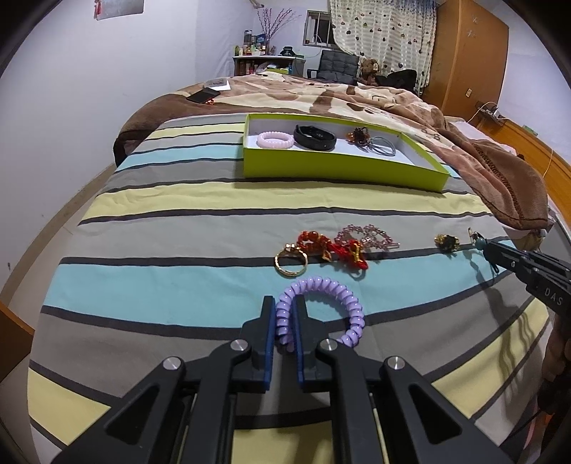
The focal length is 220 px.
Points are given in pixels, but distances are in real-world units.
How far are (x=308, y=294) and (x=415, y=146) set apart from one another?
13.12 inches

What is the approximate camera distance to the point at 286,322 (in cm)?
11.4

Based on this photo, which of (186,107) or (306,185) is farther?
(186,107)

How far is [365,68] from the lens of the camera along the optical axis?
67.01 inches

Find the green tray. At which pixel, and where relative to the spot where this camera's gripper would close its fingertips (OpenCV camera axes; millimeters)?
(343, 168), offset (65, -118, 89)

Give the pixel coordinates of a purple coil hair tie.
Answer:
[343, 296]

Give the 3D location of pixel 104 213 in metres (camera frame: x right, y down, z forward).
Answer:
(-0.184, -0.032, 0.170)

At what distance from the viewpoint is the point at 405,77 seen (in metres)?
1.605

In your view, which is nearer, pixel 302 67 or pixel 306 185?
pixel 306 185

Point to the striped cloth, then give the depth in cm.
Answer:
[178, 228], 16.6 cm

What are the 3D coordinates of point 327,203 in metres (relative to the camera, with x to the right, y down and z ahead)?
(0.042, -0.040, 0.201)

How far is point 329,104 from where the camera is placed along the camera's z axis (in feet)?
2.507

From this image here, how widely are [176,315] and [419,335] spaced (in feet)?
0.515

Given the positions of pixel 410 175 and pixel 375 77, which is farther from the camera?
pixel 375 77

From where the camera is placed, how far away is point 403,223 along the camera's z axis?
0.194 metres

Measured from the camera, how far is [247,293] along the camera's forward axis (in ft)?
0.441

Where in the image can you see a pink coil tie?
(276,139)

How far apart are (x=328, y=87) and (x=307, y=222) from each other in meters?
1.286

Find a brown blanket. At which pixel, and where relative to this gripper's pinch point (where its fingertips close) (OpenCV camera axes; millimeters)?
(357, 96), offset (402, -834, 804)

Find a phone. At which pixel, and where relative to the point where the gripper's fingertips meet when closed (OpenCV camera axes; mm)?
[204, 95], offset (-313, -636, 561)

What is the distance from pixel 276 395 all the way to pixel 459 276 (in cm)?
18.5

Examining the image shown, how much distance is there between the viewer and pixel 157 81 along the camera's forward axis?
1107mm

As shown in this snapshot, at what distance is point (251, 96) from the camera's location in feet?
2.378
